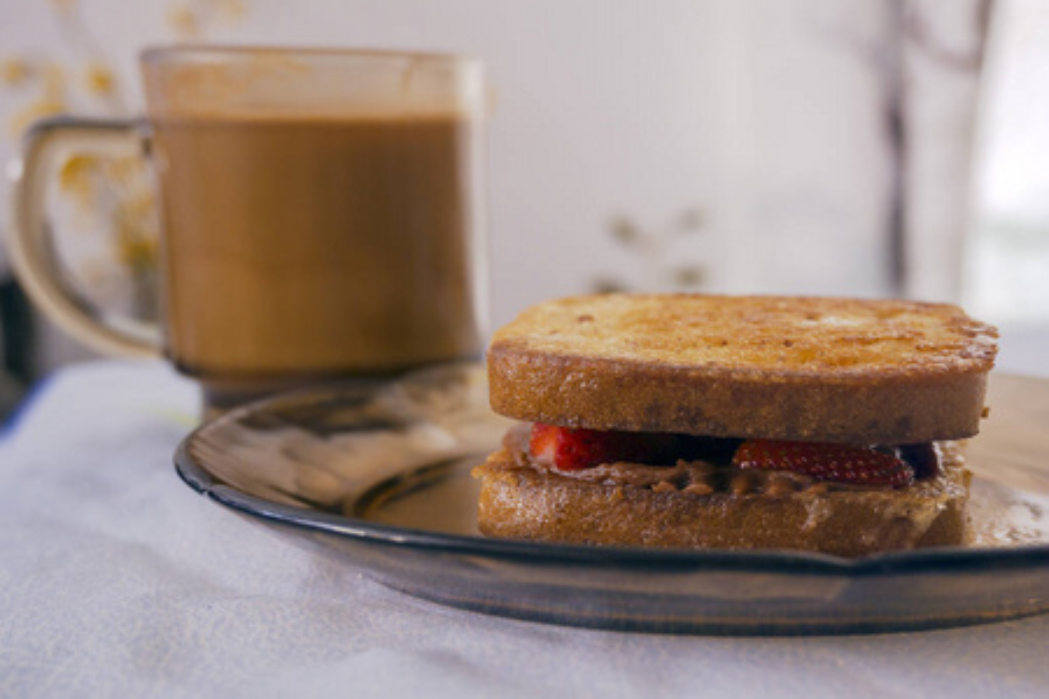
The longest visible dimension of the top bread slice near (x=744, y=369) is 107 mm.
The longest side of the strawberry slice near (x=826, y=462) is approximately 37 mm.
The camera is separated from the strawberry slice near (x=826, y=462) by 334 mm.
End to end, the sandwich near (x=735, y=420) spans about 102 mm.
